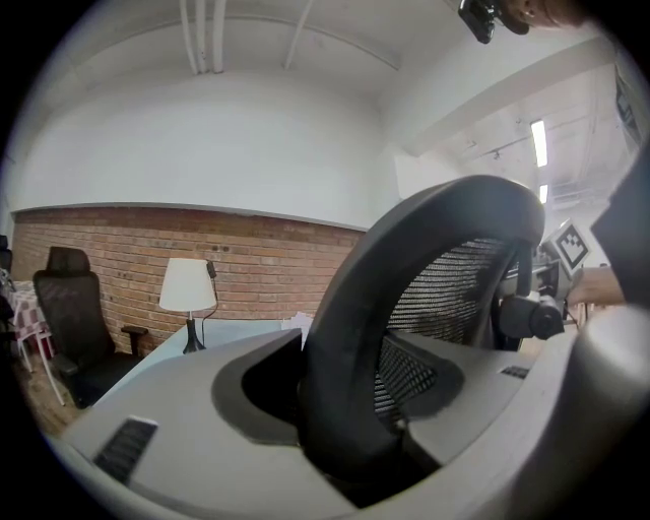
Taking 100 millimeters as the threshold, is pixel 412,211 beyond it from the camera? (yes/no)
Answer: no
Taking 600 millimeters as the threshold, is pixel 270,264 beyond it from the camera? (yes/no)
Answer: yes
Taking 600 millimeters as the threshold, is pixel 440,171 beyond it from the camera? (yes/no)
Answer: yes
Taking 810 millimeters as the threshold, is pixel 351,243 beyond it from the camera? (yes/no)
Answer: yes
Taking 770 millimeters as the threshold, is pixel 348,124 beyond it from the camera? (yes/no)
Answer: yes
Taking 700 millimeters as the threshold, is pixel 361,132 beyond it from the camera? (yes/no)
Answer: yes
